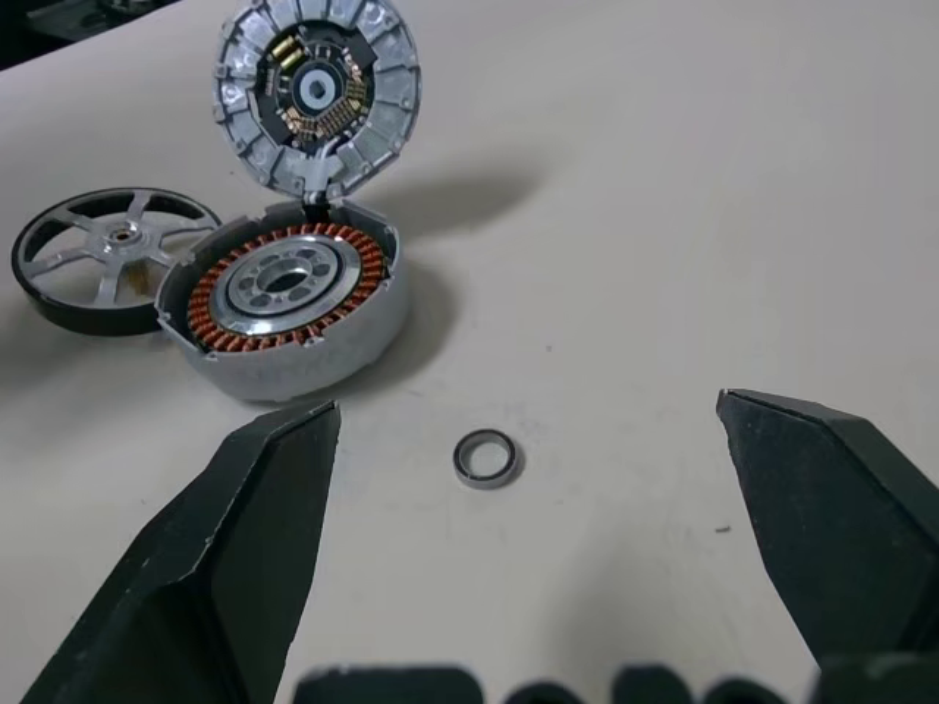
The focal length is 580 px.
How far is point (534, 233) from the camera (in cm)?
26.4
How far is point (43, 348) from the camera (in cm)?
25.5
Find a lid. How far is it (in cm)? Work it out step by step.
Pixel: (317, 77)
Opposite edges: (214, 101), (418, 101)
Span in the image = 418 − 214 = 204 px
Physical span ≈ 9.1 cm
Depth = focal length × physical span / span in the image = 580 × 9.1 / 204 = 25.9 cm
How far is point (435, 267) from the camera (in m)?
0.26
